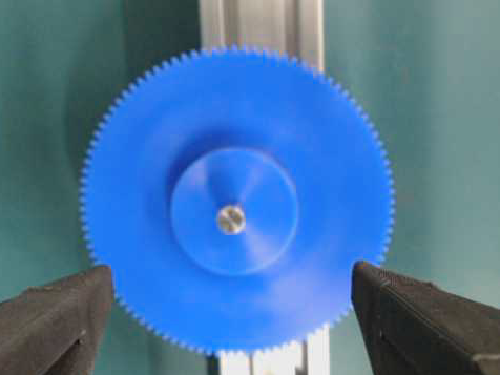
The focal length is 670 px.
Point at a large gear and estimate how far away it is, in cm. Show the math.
Pixel: (237, 188)
Edges: (82, 217), (391, 183)
Apparent span = √((391 - 82)² + (217 - 183)²) = 311 px
Actual span ≈ 15.2 cm
Distance from the camera = focal length · actual span / apparent span = 670 · 15.2 / 311 = 32.7 cm
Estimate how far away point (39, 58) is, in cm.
36.3
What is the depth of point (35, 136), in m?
0.373
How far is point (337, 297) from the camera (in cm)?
33.4
